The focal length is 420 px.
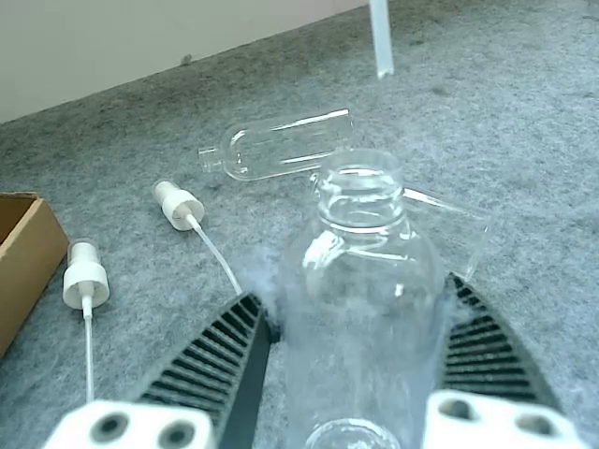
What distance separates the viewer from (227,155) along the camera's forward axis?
0.990 feet

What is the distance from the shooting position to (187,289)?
0.248 metres

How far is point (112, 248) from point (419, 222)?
0.656 ft

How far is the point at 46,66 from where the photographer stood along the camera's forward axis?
15.32 inches

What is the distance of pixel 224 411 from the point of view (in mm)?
88

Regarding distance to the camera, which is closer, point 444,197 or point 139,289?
point 139,289

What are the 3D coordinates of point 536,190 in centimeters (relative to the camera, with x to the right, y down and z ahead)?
(16.4, -2.3, 29.3)

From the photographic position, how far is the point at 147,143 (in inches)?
14.02

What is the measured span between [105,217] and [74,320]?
0.083 metres

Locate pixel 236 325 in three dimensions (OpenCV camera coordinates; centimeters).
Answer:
(-1.7, 2.8, 11.5)

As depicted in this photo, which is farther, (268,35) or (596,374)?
(268,35)

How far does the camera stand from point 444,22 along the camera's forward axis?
507 mm

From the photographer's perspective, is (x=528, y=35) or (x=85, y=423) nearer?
(x=85, y=423)

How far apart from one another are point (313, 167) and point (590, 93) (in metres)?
0.268

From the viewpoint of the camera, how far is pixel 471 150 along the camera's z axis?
0.328 metres

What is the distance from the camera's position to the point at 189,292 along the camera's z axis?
24.6 cm

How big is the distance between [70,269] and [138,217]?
66 mm
